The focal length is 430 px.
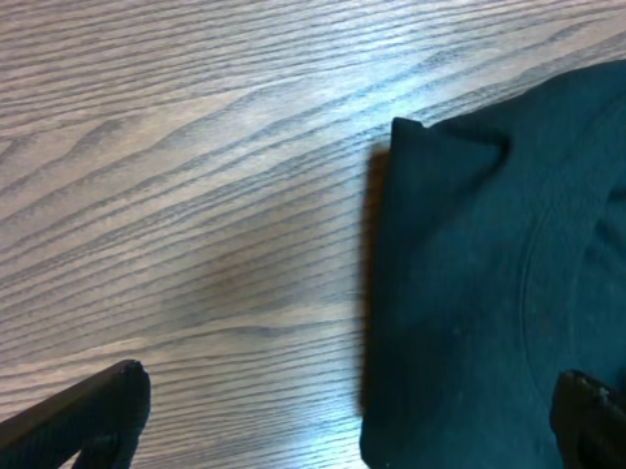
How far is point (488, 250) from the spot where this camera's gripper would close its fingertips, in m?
0.099

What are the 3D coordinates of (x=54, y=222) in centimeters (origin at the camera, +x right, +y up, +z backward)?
(-13.9, 0.7, -24.2)

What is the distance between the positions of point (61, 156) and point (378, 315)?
187 millimetres

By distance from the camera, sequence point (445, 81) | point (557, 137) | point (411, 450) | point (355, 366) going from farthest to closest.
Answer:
1. point (355, 366)
2. point (445, 81)
3. point (411, 450)
4. point (557, 137)

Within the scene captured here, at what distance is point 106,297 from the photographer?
0.807ft

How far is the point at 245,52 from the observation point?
0.747 ft

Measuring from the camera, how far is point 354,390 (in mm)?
247

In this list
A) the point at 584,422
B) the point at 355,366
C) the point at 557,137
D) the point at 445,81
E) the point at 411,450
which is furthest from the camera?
the point at 355,366

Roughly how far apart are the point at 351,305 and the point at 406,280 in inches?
2.57

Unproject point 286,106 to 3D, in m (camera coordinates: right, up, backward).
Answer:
(-0.014, 0.069, -0.230)

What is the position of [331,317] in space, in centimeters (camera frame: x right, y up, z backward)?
(1.1, -4.7, -24.2)

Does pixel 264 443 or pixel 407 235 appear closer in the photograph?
pixel 407 235

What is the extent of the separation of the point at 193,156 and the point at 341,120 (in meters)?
0.082

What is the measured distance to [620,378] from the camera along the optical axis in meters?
0.179

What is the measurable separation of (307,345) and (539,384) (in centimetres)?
12.4

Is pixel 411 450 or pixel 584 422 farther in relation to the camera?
pixel 411 450

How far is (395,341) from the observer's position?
0.634 feet

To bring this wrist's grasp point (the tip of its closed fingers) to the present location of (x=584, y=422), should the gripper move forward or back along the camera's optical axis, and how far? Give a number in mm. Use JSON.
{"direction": "back", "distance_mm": 17}

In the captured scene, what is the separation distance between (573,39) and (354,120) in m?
0.129

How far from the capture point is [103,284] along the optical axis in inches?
9.65

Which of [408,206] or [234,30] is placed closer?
[408,206]

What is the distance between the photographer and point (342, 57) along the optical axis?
0.741 feet

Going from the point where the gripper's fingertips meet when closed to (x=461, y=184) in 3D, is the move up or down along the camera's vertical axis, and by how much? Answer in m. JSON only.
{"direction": "up", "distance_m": 0.054}

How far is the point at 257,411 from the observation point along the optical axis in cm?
25.1

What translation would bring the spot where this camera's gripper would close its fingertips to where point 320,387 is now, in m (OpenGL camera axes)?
(-0.004, -0.055, -0.153)

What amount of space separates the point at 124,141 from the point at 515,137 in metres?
0.195

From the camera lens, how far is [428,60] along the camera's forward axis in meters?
0.224
